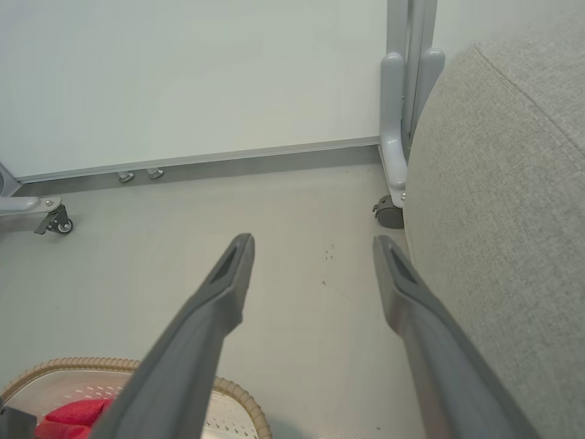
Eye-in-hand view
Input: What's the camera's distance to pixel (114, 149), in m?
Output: 0.699 metres
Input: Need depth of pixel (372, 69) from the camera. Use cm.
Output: 52.9 centimetres
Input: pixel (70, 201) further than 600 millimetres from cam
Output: yep
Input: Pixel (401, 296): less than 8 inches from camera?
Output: yep
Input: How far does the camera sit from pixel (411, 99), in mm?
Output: 550 millimetres
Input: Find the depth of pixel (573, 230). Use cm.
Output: 12.3 centimetres
